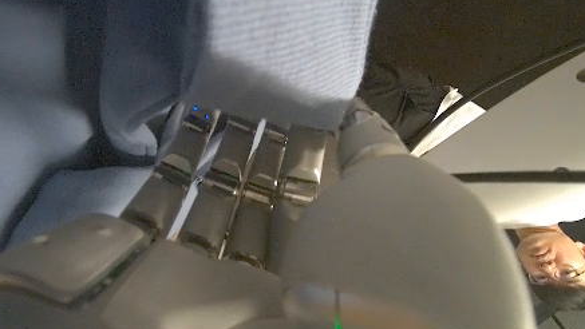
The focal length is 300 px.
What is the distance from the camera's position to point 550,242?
2.945 feet

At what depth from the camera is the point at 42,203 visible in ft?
0.57

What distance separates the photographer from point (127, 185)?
0.20 meters

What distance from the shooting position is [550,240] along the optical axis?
900 millimetres

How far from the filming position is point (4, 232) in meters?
0.17

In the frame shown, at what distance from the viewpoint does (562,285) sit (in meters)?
0.87

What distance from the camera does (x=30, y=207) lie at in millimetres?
177

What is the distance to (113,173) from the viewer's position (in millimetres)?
193

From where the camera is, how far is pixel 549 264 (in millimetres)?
891
